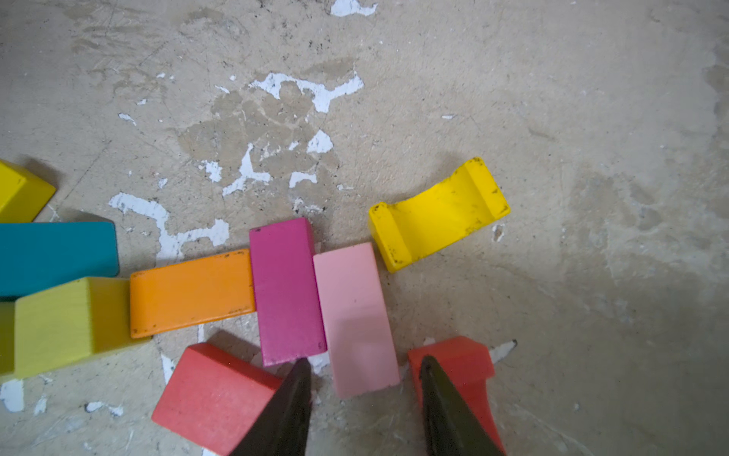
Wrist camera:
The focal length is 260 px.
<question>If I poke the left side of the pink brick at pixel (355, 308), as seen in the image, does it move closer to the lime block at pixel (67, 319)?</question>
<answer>no</answer>
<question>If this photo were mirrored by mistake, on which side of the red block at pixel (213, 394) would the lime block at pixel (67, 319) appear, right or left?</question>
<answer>right</answer>
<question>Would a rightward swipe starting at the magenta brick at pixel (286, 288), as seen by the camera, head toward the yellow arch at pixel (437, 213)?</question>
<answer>yes</answer>
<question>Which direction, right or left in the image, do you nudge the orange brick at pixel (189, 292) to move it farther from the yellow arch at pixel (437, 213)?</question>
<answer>left</answer>
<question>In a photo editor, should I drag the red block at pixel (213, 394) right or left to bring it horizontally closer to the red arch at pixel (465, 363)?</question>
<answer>right</answer>
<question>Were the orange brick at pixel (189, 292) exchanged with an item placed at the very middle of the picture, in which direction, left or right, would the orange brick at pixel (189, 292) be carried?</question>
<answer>right</answer>
